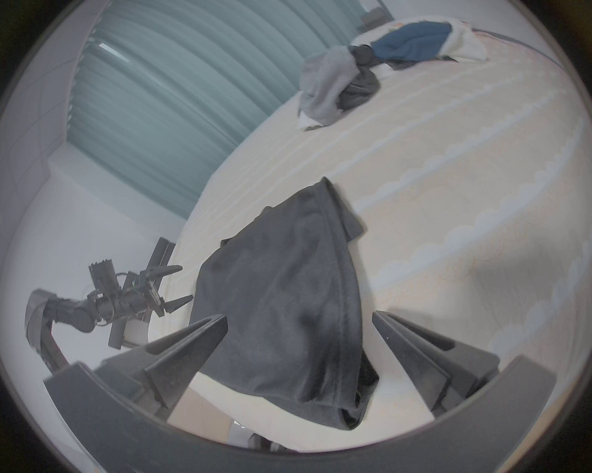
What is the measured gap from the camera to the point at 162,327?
435 millimetres

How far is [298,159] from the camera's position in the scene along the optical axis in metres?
0.296

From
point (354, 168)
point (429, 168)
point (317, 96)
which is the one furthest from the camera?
point (317, 96)

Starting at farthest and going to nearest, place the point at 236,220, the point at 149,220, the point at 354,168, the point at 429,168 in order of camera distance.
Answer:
the point at 149,220, the point at 236,220, the point at 354,168, the point at 429,168

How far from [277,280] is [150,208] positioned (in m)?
2.792

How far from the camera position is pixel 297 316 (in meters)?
0.130

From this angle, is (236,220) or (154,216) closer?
(236,220)

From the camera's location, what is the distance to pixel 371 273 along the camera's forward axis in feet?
0.392

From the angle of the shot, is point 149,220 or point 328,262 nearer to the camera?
point 328,262

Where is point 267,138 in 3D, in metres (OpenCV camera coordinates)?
(-0.115, -0.397, 0.577)

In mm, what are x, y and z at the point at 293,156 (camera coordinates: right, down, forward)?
(-4, -168, 313)

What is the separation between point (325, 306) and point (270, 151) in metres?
0.467

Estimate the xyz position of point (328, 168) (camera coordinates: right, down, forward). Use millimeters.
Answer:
(48, -99, 217)

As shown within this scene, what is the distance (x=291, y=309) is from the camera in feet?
0.450

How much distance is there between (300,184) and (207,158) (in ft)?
5.858

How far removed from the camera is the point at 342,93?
0.247 metres

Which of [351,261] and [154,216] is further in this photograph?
[154,216]

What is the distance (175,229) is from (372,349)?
2819 millimetres

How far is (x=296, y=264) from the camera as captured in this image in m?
0.157

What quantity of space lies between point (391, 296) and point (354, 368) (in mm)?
57

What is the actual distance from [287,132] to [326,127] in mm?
200

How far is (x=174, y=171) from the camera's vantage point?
62.21 inches

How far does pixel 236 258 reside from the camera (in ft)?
0.771
